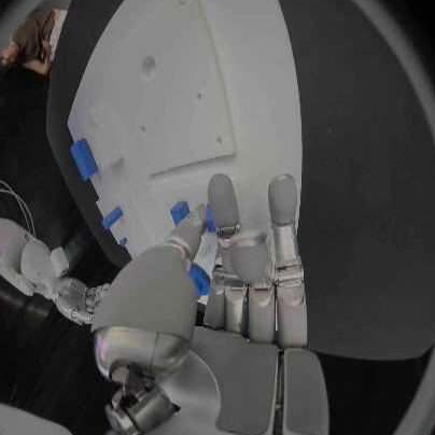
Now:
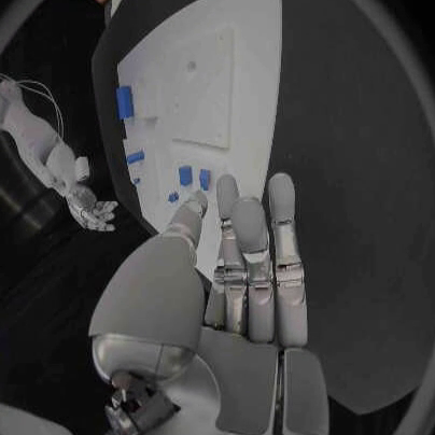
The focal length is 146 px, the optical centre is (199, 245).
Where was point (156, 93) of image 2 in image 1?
[114, 128]
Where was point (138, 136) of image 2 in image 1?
[109, 190]
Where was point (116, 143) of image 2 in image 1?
[92, 210]
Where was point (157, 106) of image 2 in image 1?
[120, 143]
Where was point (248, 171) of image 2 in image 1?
[272, 174]
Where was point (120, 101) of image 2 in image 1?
[77, 160]
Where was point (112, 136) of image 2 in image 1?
[86, 203]
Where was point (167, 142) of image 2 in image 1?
[144, 183]
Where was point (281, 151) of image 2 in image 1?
[315, 127]
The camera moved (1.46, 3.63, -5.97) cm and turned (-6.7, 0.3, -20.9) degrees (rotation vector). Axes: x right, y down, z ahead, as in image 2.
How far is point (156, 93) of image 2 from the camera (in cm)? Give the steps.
In image 1: (114, 128)
Lens distortion: too large to triangulate
Estimated depth: about 19.1 cm
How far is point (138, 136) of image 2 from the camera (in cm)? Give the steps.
In image 1: (109, 190)
Lens distortion: too large to triangulate
Estimated depth: about 29.0 cm
